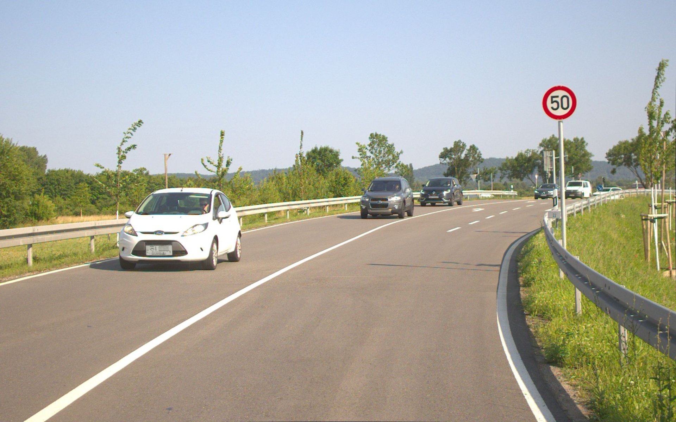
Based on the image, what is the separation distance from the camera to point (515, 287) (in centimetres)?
1805

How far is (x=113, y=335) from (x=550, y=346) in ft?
14.0

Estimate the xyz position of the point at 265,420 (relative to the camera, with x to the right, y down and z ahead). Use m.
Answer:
(-0.45, 1.37, 7.75)

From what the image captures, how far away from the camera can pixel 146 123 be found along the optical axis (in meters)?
40.2

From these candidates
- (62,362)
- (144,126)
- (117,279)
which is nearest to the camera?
(62,362)

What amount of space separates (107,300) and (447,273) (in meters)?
6.93

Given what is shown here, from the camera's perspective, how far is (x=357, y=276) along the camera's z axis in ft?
65.1

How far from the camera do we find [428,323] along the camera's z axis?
13.4 meters

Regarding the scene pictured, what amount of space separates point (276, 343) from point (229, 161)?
4308cm

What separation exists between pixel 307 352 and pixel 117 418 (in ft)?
11.1

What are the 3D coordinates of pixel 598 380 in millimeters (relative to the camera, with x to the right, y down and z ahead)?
(2067, 1356, 9480)

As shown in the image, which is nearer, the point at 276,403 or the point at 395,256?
the point at 276,403

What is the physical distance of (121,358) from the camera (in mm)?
10347

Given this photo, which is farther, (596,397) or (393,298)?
(393,298)

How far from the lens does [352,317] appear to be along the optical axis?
45.4 ft

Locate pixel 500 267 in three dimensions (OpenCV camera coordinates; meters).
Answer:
(3.02, 1.10, 22.09)

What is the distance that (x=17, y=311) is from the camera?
1406 centimetres

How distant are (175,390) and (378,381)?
1.57 meters

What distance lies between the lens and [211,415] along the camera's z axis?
7.93 meters

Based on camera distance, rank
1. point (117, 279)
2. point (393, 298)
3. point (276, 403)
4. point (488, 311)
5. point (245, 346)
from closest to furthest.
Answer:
point (276, 403) → point (245, 346) → point (488, 311) → point (393, 298) → point (117, 279)

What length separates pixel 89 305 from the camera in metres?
14.8

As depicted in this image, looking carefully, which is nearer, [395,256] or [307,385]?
[307,385]

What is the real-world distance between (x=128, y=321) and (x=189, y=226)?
329 inches
